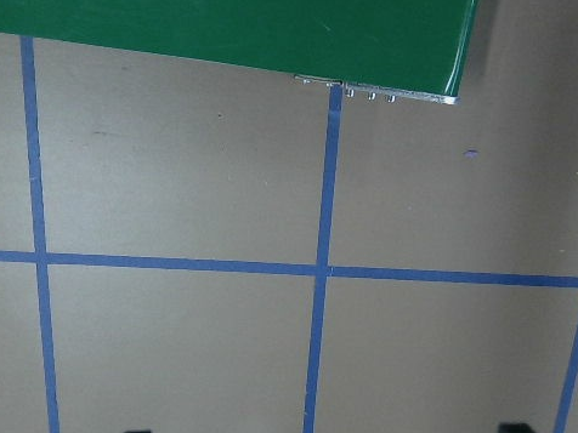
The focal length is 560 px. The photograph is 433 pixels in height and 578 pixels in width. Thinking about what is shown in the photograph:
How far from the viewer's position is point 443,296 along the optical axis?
49.5 cm

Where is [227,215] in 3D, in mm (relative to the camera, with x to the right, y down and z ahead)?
(-52, -1, 475)

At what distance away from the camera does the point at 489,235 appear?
48.0 centimetres

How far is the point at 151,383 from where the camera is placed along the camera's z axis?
51.9cm

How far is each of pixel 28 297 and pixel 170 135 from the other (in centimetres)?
19.7

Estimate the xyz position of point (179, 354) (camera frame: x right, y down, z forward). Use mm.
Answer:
(-101, 127, 511)

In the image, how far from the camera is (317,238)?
0.480m

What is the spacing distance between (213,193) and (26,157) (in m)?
0.156

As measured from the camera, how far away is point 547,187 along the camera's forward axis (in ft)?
1.537

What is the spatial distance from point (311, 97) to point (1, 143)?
25.6cm

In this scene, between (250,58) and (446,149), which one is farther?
(446,149)

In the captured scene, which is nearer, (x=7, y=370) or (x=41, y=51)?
(x=41, y=51)

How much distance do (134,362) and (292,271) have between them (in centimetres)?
17.0

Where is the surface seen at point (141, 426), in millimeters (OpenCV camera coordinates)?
(-141, 201, 531)

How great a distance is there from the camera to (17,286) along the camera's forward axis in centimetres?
49.2

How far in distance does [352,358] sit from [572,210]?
0.749 ft

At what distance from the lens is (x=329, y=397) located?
52.3cm

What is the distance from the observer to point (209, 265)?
0.487 metres

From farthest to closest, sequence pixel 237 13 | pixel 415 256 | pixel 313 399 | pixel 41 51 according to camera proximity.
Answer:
pixel 313 399 > pixel 415 256 > pixel 41 51 > pixel 237 13

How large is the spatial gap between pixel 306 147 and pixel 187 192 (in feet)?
0.348

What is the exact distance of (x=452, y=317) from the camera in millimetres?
500

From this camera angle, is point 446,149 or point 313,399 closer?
point 446,149

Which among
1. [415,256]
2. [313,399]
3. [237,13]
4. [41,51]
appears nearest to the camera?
[237,13]
